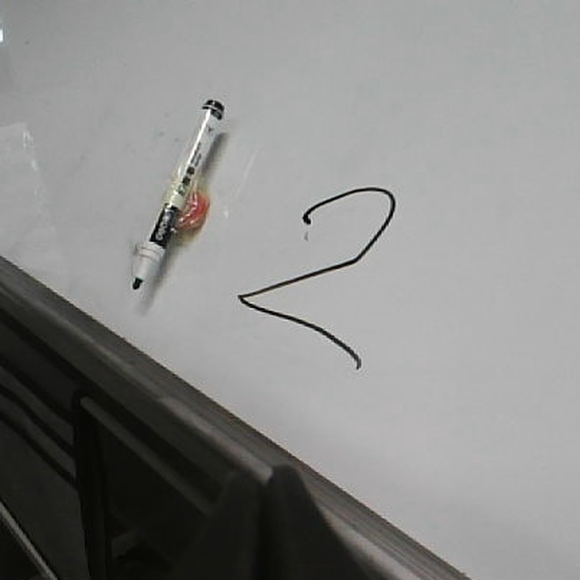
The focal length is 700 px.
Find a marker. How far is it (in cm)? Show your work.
Pixel: (151, 251)
Endpoints: (134, 288), (219, 102)
Apparent size = √((219 − 134)² + (288 − 102)²) = 205 px
True size ≈ 13.7 cm
Depth = focal length × true size / apparent size = 700 × 13.7 / 205 = 46.8 cm
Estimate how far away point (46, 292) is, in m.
0.54
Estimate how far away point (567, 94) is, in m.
0.34
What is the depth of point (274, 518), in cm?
9.5
